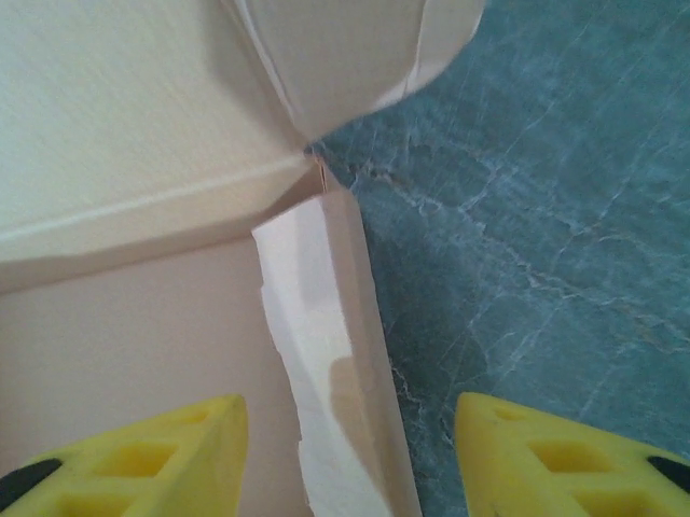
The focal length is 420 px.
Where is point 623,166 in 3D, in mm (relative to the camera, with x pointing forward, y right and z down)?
(121, 80, -26)

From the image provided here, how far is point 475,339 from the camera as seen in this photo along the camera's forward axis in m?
0.126

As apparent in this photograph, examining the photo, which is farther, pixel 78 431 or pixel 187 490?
pixel 78 431

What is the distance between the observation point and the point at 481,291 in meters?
0.126

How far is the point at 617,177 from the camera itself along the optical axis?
12.1 centimetres

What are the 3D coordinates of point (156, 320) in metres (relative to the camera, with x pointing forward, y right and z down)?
(0.138, -0.063, 0.021)

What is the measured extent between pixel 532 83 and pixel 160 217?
113 mm

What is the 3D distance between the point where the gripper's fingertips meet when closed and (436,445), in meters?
0.049

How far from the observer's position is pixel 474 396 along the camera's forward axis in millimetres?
87

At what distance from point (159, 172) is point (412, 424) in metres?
0.100

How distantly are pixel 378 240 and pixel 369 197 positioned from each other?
14 mm

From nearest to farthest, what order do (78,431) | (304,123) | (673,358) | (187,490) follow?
(187,490), (304,123), (673,358), (78,431)

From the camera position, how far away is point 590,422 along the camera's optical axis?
0.400 feet

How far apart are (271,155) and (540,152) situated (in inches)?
3.17

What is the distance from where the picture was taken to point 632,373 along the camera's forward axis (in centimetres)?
12.1

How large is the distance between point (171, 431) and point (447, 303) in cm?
8.3

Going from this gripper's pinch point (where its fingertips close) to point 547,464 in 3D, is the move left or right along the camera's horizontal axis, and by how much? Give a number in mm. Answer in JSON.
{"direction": "right", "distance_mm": 34}

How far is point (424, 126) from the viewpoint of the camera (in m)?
0.129

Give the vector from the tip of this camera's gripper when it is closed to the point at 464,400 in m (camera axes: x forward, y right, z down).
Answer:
(-0.006, 0.024, -0.005)

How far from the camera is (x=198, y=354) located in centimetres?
13.6

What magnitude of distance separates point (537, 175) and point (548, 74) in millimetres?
30

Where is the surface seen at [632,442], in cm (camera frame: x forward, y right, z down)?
(6.9, 4.7, 3.1)

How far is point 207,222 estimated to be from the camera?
0.395ft

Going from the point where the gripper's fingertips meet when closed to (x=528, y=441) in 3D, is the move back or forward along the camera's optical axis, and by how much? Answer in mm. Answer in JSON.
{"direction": "back", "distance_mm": 23}

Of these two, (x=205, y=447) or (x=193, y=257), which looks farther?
(x=193, y=257)

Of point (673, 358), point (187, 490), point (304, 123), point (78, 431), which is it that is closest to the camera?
point (187, 490)
